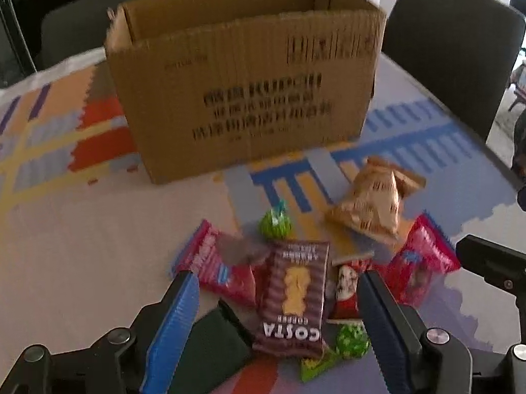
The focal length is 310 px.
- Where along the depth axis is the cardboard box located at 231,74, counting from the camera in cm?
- ~22.8 cm.
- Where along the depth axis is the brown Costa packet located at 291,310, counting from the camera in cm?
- ~20.3 cm.
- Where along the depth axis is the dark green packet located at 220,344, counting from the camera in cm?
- ~19.7 cm.
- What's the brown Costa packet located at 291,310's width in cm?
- ~4.3 cm.
